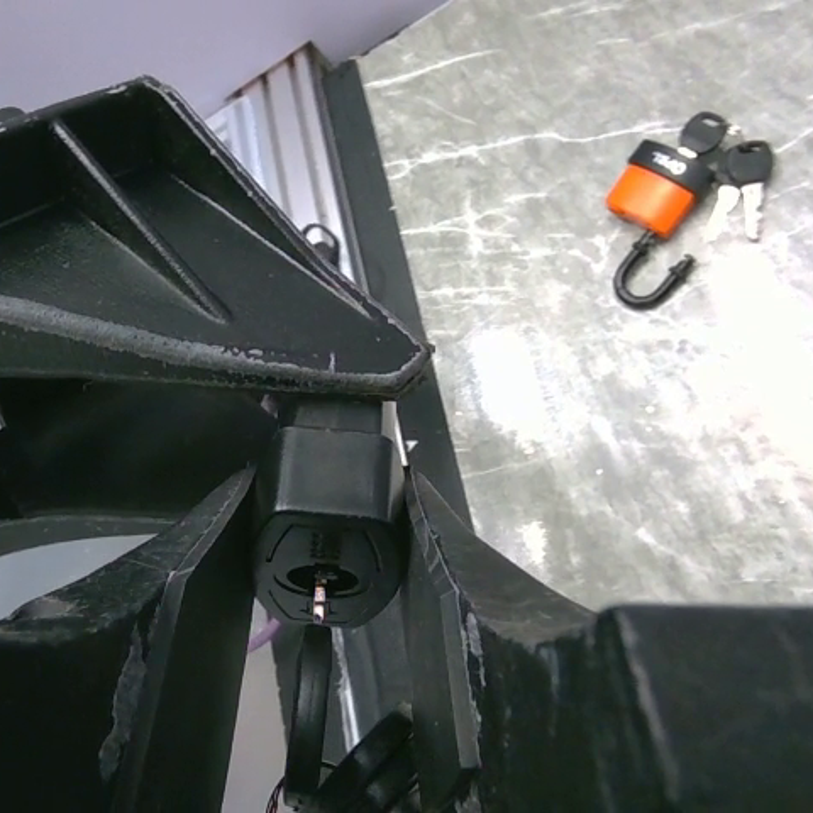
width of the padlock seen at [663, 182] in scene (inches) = 1.7
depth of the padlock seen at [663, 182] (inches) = 14.7
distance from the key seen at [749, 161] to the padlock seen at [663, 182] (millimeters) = 45
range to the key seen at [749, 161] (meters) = 0.363
